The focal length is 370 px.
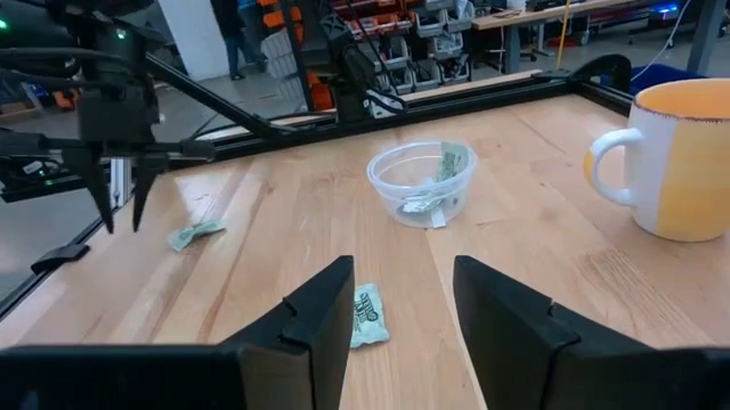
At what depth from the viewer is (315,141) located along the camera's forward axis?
624 mm

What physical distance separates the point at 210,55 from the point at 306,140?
506.4 cm

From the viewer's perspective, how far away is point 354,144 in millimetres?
588

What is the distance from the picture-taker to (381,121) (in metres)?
0.613

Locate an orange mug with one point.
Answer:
(679, 160)

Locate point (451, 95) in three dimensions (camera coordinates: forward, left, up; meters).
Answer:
(0.656, -0.150, 0.199)

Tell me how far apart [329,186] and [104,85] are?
0.253 meters

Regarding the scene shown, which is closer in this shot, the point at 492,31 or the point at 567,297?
the point at 567,297

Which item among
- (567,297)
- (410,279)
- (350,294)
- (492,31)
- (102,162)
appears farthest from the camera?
(492,31)

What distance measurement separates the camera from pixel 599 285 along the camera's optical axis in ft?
0.868

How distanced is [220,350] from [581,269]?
0.995 ft

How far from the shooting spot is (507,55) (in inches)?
100.76

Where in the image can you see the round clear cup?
[422, 181]

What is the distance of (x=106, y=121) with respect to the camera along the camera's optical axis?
1.076 feet

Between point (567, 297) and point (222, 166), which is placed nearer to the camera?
point (567, 297)

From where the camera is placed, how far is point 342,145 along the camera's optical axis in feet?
1.943

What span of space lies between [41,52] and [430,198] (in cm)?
36.3

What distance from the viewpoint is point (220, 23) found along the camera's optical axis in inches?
186.67

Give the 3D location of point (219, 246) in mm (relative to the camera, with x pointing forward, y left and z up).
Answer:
(401, 158, -42)
